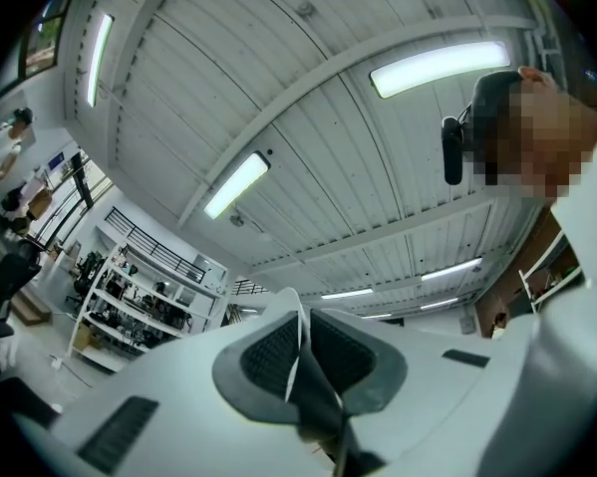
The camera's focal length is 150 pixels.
What is the true 3D distance from the surface at (x=370, y=228) to the surface at (x=197, y=214)? No need to be exact.
About 3.0 metres
please estimate depth for the surface at (x=281, y=266)
No need to be exact.
About 3.1 metres
Could you estimate how far the surface at (x=345, y=119) is from the camera? No need to be exact.
About 1.1 metres
Tell me how far into the scene the surface at (x=188, y=173) sits, measured from the camera. No need to be exact.
About 1.8 metres
distance camera the surface at (x=197, y=214)
No need to be exact.
About 2.5 metres
how far apart the surface at (x=428, y=256) and the surface at (x=191, y=167)
No need to be exact.
About 4.3 metres
